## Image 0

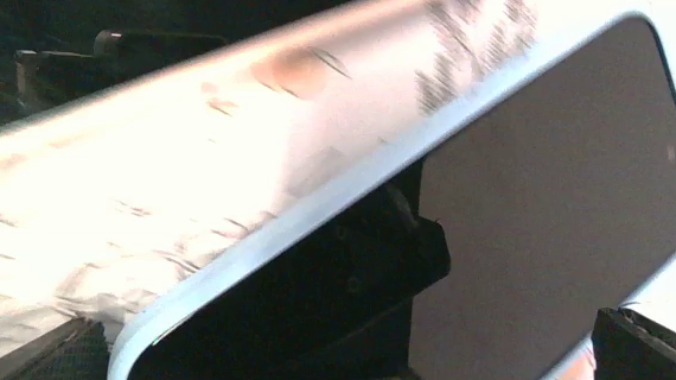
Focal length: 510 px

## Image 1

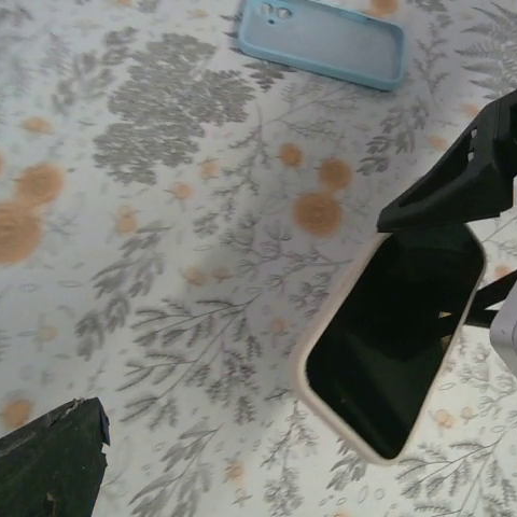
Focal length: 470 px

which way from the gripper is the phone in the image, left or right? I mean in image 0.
Right
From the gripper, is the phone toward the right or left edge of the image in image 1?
Right
